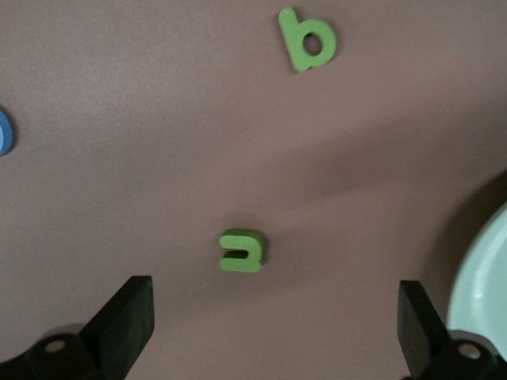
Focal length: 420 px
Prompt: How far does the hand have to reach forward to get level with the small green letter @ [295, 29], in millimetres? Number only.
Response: 58

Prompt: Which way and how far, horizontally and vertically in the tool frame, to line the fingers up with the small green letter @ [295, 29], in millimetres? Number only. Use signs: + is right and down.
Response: 7, -115

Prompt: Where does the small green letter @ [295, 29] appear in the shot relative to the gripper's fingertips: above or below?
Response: Above.

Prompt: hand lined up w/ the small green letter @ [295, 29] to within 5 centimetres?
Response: No.

